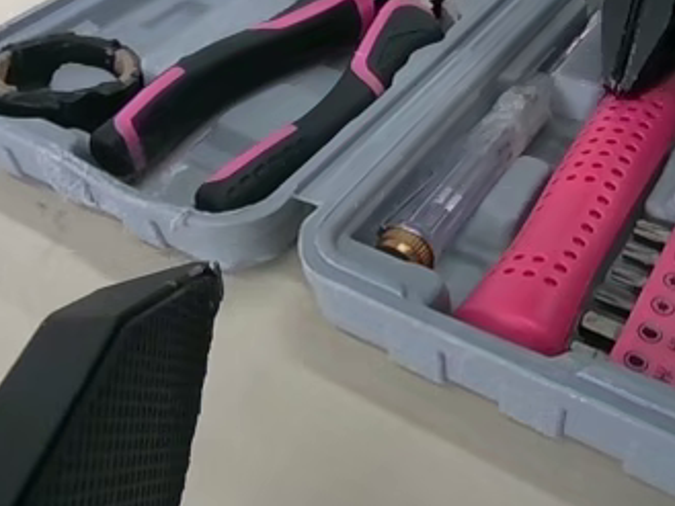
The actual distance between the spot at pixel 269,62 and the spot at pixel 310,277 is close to 9.3 centimetres.
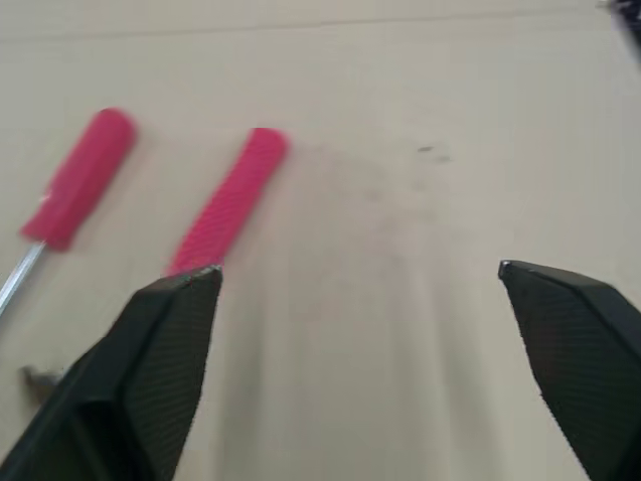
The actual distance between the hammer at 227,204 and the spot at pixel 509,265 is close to 13.0 centimetres.
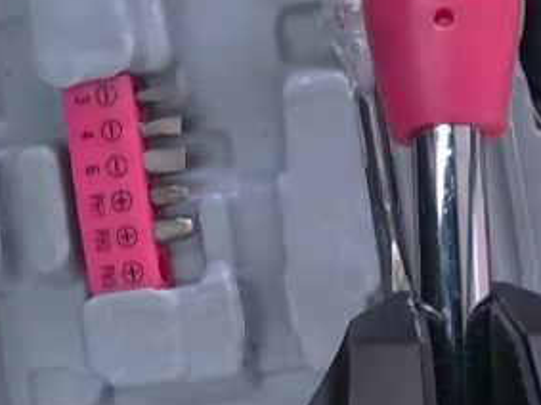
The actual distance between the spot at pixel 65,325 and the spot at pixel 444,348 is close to 11.0 centimetres.
